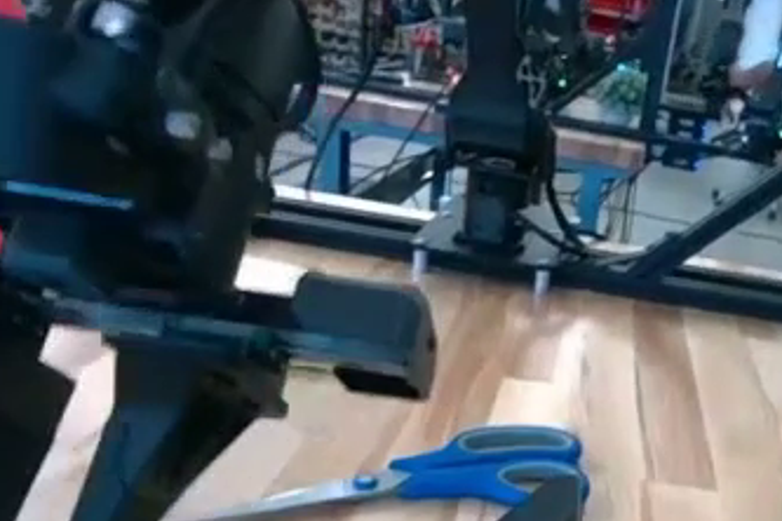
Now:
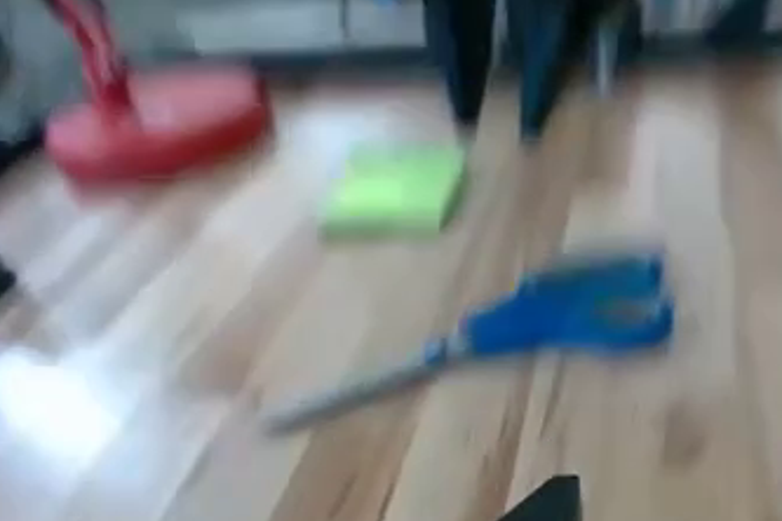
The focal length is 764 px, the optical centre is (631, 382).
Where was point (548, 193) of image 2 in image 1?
[480, 370]
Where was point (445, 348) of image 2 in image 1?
[375, 481]
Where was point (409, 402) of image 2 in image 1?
out of view
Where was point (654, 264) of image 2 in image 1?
[575, 444]
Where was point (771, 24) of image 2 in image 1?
[687, 273]
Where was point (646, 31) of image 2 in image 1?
[582, 257]
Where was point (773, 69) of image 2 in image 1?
[684, 309]
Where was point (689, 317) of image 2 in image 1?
[601, 498]
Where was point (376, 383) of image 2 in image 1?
[300, 506]
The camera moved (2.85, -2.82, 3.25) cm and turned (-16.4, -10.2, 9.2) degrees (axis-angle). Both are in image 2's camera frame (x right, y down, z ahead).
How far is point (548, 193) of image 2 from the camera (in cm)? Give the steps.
In image 1: (480, 370)
Lens distortion: small
With the camera's turn undone = (480, 370) rotated by (16.4, 10.2, -9.2) degrees = (597, 161)
Shift in x = 597 - 548 = 49 px
Pixels from centre = 597 - 631 = -34 px
Depth = (focal length * move right - pixels from centre * move ahead) / shift = (764 * 2.85 - (-34) * 3.25) / 49 = (2177.4 - (-110.5)) / 49 = 2287.9 / 49 = 46.7 cm
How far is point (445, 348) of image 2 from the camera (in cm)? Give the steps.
In image 1: (375, 481)
Lens distortion: small
With the camera's turn undone = (375, 481) rotated by (16.4, 10.2, -9.2) degrees = (521, 289)
Shift in x = 521 - 445 = 76 px
Pixels from centre = 521 - 631 = -110 px
Depth = (focal length * move right - pixels from centre * move ahead) / shift = (764 * 2.85 - (-110) * 3.25) / 76 = (2177.4 - (-357.5)) / 76 = 2534.9 / 76 = 33.4 cm
